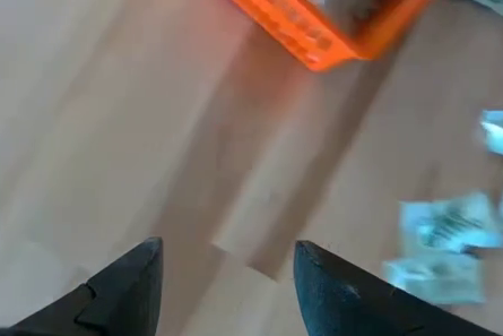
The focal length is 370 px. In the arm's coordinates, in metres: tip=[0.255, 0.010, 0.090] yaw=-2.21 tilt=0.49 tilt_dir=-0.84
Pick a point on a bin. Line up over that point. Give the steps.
Bin: at (316, 21)
Going straight down, the gripper lands at: (200, 252)
Gap right in the picture: about 0.048 m
Gap up in the picture: about 0.105 m
Picture right, in the arm's axes = (cos(yaw), sin(yaw)) = (cos(-2.21), sin(-2.21)) = (-0.597, -0.803)
Picture up, in the arm's axes = (-sin(yaw), cos(yaw)) = (0.803, -0.597)
Move = gap right * picture right + gap up * picture up = 0.048 * (-0.597, -0.803) + 0.105 * (0.803, -0.597) = (0.056, -0.101) m
Target = tip + move = (0.255, 0.010) + (0.056, -0.101) = (0.311, -0.091) m
Distance to move = sqrt(0.056^2 + (-0.101)^2) = 0.115 m
Lined up already (within 0.02 m)? 0.115 >= 0.02, so no
